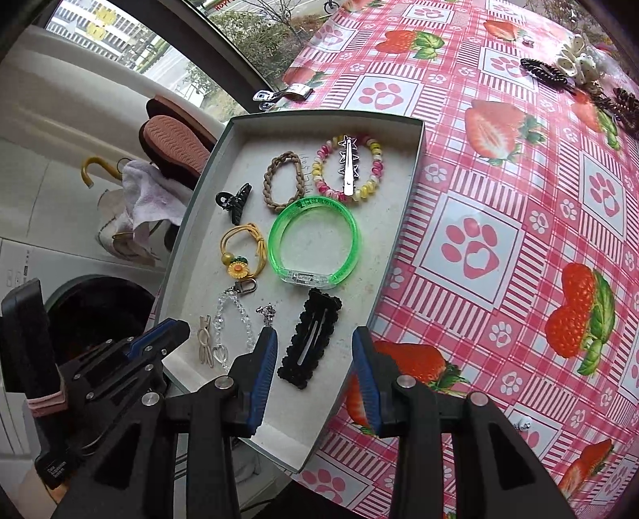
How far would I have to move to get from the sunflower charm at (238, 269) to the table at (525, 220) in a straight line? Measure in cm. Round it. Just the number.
25

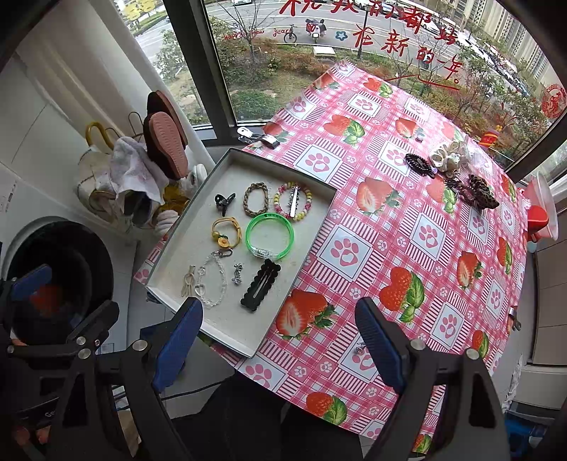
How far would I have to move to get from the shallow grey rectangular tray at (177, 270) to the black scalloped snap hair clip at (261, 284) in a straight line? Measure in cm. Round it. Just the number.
15

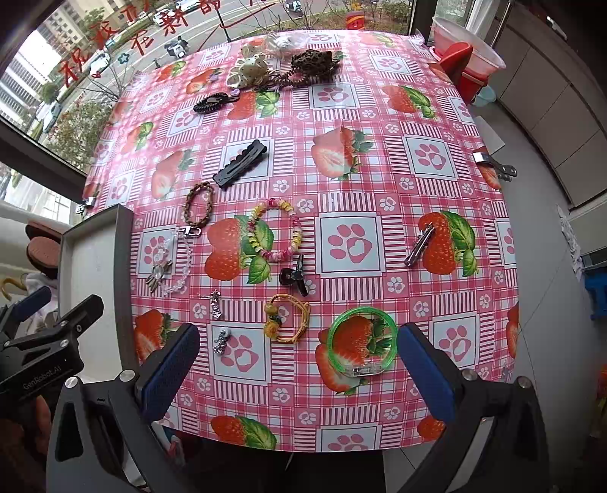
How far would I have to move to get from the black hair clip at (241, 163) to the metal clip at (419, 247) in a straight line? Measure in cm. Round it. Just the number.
25

